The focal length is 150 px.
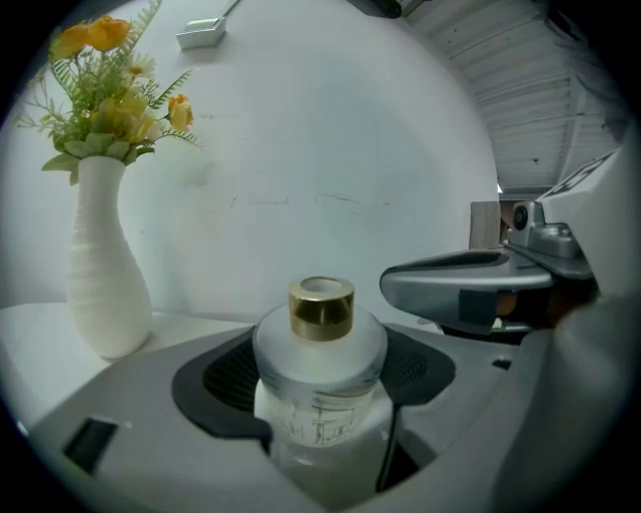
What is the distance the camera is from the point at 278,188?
0.704ft

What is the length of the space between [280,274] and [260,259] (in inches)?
1.54

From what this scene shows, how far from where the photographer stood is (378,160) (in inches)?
10.77

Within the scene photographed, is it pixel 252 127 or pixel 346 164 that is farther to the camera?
pixel 346 164

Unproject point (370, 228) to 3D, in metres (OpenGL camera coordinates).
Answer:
(0.095, 0.050, -0.285)

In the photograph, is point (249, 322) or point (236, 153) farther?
point (249, 322)

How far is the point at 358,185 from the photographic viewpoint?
26.3 cm

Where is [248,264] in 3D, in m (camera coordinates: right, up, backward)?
(-0.108, -0.014, -0.214)

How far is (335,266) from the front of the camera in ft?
0.874

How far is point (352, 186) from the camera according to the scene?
25.9 centimetres

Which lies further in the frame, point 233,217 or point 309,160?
point 309,160

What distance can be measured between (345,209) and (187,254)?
262mm

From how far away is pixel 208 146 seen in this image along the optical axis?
6.50 inches

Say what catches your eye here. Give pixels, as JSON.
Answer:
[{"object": "white vase", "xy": [104, 270]}]

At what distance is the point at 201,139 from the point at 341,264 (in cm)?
30.8

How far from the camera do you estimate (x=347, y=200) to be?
258 mm

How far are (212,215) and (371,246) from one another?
0.277 meters

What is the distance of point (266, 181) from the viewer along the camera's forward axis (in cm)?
20.7
